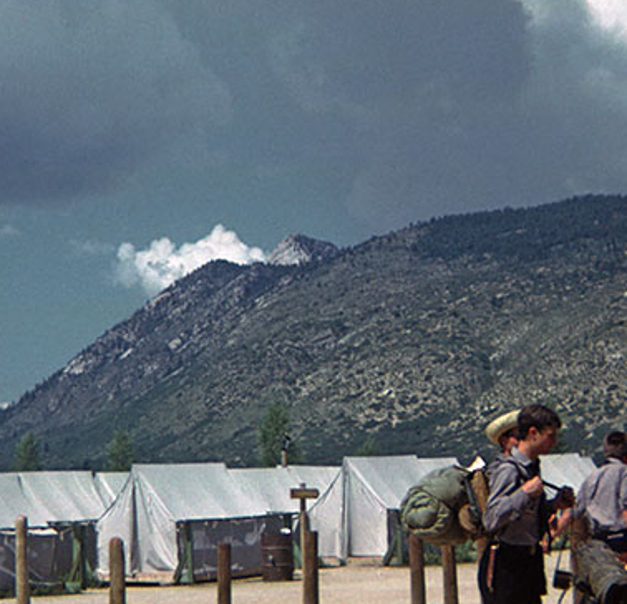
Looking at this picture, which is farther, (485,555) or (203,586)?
(203,586)

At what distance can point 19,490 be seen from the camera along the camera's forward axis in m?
34.3

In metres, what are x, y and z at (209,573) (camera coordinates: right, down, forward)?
(-2.23, 5.82, 30.49)

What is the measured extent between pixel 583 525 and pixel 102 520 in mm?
24031

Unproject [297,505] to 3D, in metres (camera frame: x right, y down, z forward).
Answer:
(-0.45, 5.79, 40.39)

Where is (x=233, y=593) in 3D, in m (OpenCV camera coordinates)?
(-1.50, 5.41, 26.41)

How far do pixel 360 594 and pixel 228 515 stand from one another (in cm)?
1097

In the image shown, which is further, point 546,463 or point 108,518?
point 546,463

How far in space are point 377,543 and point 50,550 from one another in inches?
498

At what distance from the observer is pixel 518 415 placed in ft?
27.2

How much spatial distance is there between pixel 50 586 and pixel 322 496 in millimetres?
12681

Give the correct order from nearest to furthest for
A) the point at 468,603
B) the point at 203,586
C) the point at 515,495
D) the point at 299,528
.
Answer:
1. the point at 515,495
2. the point at 468,603
3. the point at 203,586
4. the point at 299,528

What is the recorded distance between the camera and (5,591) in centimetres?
2726

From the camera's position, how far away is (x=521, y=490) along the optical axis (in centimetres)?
796

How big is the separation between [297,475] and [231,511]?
5.78m

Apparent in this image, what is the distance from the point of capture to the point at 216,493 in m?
35.4

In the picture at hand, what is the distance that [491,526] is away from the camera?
8.01 meters

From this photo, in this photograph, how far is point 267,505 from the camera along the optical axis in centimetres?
3728

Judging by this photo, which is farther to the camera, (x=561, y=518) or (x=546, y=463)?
(x=546, y=463)

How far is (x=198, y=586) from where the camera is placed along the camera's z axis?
2967 centimetres

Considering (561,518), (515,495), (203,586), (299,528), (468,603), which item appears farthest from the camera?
(299,528)

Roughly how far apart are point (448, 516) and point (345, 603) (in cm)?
1422

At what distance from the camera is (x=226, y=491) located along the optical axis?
118 feet
